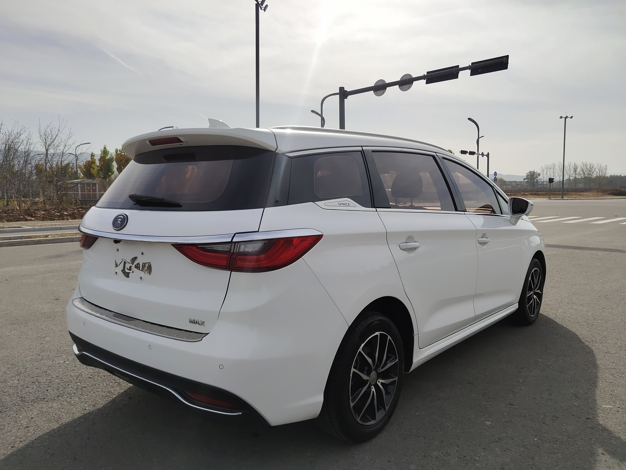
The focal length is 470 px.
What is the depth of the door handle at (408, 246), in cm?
258.2
